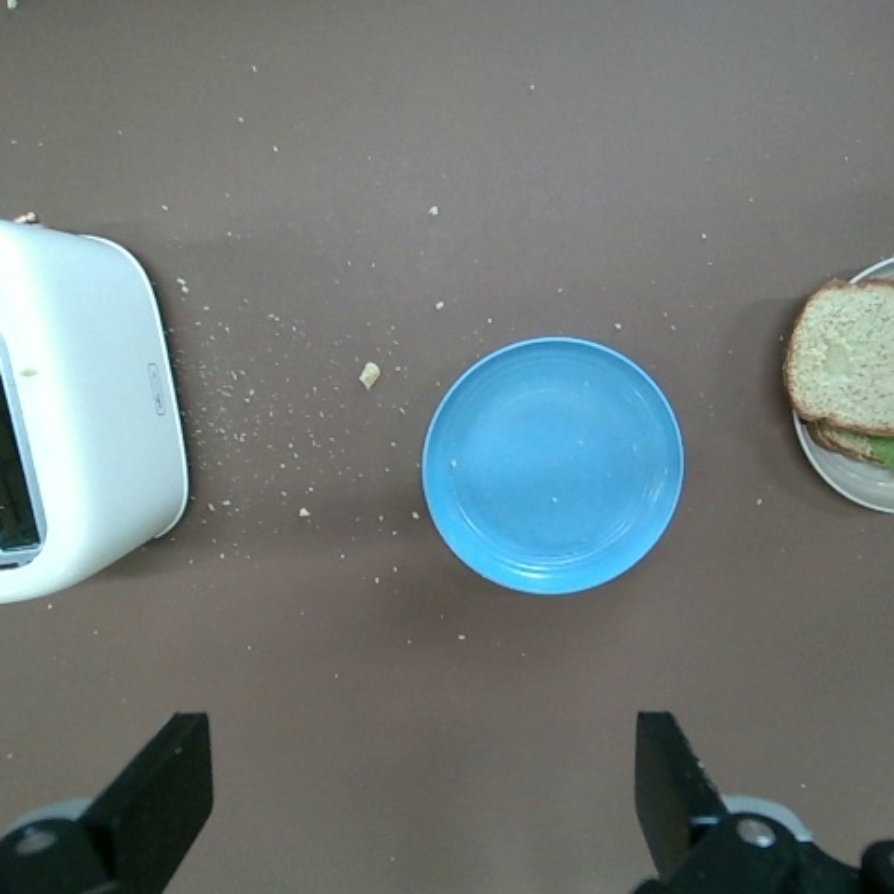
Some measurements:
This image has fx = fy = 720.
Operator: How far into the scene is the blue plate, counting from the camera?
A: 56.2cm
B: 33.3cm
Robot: A: 56.2cm
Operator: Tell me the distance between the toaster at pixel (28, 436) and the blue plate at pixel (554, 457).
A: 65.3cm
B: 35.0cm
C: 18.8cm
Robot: B: 35.0cm
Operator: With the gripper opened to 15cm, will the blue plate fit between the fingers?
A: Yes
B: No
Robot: B: No
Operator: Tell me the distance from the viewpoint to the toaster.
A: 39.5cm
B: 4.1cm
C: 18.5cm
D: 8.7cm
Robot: A: 39.5cm
